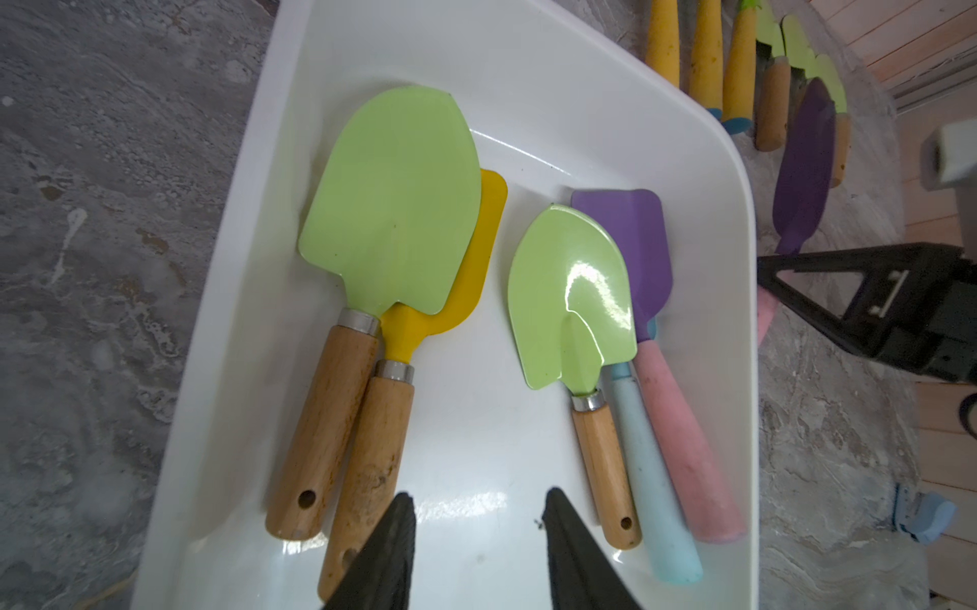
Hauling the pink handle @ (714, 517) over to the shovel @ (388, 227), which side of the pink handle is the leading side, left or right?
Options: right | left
left
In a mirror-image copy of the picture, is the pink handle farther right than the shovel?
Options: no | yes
no
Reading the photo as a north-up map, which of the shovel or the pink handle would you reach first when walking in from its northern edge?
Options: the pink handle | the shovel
the shovel
